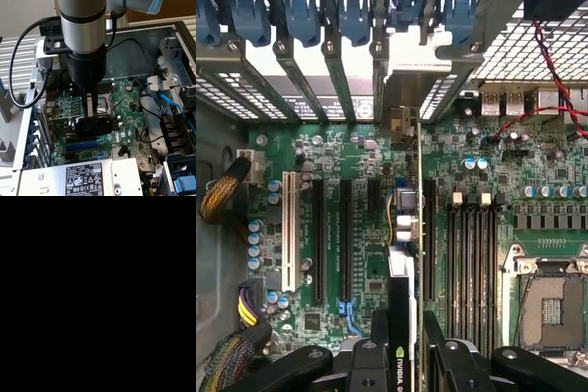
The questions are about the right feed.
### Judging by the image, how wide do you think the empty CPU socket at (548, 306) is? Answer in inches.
1.9 in wide.

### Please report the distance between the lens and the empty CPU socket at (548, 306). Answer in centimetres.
About 24.3 cm from the camera.

